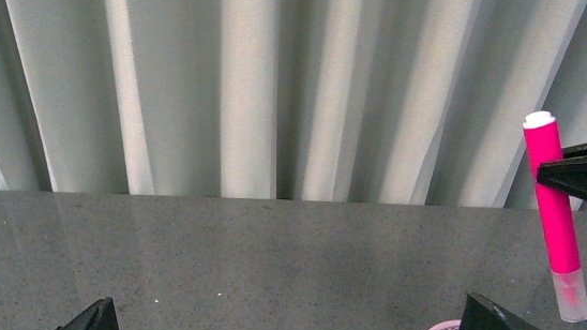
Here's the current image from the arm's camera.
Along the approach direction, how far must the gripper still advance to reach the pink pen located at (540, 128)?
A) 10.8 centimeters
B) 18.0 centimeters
B)

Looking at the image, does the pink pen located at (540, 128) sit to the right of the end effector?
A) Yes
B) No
A)

